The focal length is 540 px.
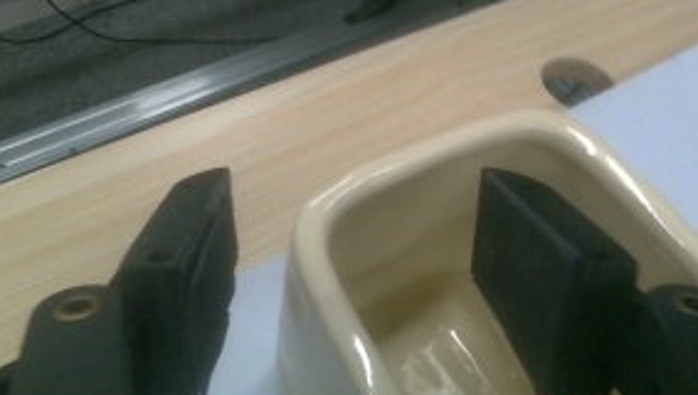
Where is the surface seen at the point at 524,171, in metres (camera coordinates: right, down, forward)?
(0.038, -0.006, 0.122)

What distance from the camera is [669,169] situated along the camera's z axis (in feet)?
0.935

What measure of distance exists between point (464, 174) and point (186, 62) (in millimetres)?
1209

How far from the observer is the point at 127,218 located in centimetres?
24.3

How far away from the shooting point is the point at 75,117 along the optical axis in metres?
1.068

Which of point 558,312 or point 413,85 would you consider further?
point 413,85

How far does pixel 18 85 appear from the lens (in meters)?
1.093

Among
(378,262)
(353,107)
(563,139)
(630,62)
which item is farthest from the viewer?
(630,62)

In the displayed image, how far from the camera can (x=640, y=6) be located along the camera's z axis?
0.407 meters

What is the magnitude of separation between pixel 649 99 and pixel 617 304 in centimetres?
28.1

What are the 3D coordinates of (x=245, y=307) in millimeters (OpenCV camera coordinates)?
(-41, 43, 207)

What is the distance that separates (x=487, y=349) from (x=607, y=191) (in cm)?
9.4

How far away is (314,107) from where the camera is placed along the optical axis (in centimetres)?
30.1

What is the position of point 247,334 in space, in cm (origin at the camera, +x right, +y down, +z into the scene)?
(-3.9, 5.1, 20.1)

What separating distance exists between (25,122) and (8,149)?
0.253ft

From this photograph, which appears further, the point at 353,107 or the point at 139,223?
the point at 353,107

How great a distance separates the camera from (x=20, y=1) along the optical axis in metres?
1.232

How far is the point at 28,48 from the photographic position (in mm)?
1155

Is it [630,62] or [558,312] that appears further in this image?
[630,62]

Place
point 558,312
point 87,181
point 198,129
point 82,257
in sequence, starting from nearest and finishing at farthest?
point 558,312 → point 82,257 → point 87,181 → point 198,129

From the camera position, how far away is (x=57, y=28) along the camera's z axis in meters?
1.204

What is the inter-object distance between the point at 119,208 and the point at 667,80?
31.4cm

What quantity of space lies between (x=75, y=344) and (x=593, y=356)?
2.67 inches
